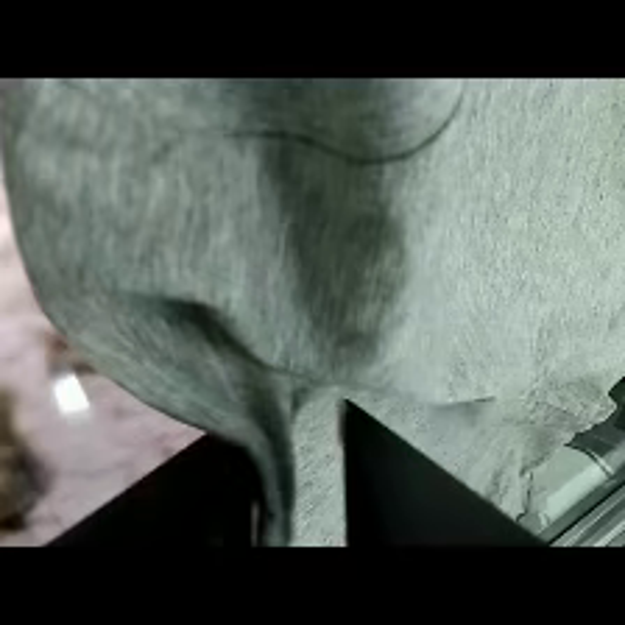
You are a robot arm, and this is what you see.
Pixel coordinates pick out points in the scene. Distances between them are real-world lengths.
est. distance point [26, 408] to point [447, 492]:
0.080m
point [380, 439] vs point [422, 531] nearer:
point [422, 531]
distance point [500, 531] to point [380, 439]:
0.039m
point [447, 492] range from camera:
0.123m
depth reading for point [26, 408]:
0.126m
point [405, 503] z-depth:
0.123m
